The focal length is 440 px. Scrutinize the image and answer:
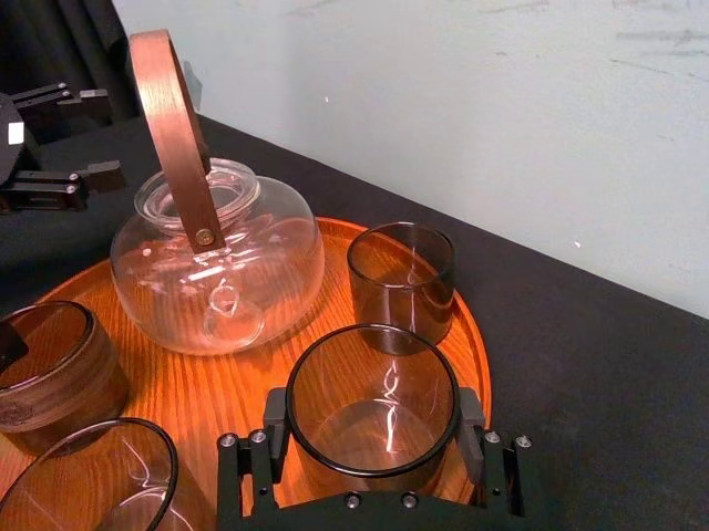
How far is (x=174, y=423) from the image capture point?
0.254 m

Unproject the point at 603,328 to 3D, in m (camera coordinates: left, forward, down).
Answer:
(-0.163, 0.287, 0.037)

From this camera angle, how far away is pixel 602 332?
0.930 ft

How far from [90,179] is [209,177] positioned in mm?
74

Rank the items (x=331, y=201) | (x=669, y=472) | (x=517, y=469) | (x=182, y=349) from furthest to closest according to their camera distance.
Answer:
(x=331, y=201)
(x=182, y=349)
(x=669, y=472)
(x=517, y=469)

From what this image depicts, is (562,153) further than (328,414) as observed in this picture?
Yes

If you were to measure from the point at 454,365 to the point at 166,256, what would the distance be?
7.29 inches

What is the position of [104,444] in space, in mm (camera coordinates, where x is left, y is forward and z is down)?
(110, 189, 75)

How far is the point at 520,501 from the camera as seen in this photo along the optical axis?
13.9 centimetres

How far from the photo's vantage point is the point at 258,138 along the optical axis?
0.630 metres

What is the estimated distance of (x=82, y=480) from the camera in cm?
18.9

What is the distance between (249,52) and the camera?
555mm

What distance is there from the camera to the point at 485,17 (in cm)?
31.2

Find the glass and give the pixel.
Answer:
[372, 383]

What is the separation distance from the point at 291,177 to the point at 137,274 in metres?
0.284

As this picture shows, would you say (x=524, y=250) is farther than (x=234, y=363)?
Yes

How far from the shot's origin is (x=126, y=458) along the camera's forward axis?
0.649ft

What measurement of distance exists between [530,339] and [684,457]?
9.8 centimetres
